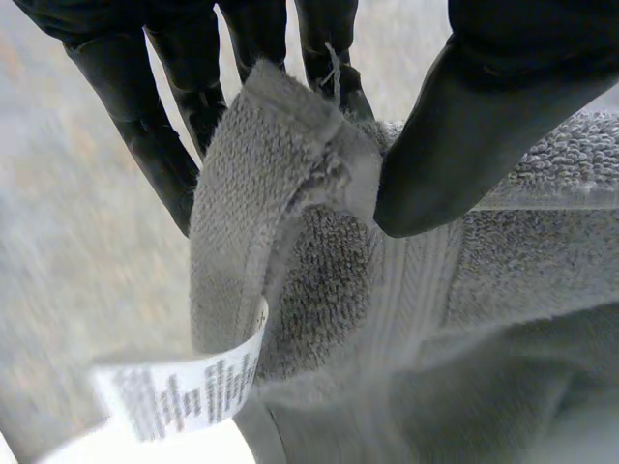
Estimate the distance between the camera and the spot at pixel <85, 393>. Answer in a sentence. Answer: Its depth is about 24.2 in.
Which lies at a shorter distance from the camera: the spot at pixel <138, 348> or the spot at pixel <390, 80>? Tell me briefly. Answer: Should be the spot at pixel <138, 348>.
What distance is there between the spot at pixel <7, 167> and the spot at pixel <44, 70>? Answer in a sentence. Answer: I'd say 6.3 in.
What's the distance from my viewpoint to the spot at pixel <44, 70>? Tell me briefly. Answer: Maybe 22.7 in.
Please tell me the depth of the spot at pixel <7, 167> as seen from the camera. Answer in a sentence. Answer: It's roughly 22.3 in from the lens.
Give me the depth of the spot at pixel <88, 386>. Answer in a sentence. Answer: That's 24.2 in.
